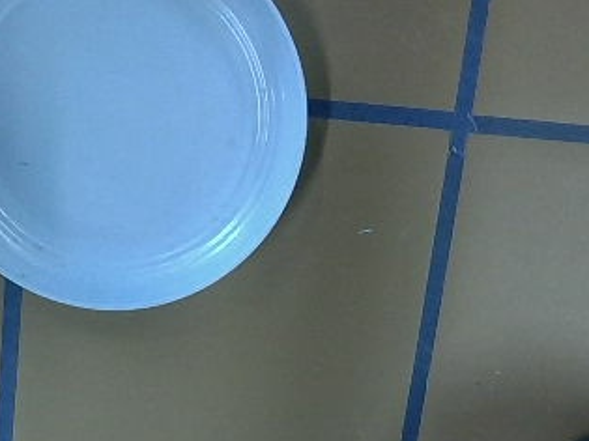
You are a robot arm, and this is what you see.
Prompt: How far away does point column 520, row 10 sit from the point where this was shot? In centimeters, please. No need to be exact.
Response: 50cm

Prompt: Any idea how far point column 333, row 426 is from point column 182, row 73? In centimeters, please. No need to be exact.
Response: 23cm

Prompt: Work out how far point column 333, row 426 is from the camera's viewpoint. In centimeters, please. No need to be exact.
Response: 52cm

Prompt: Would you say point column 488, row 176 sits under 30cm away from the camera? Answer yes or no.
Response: no

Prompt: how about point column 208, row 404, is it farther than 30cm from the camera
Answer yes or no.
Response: yes

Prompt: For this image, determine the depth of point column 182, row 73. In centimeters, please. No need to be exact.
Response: 47cm

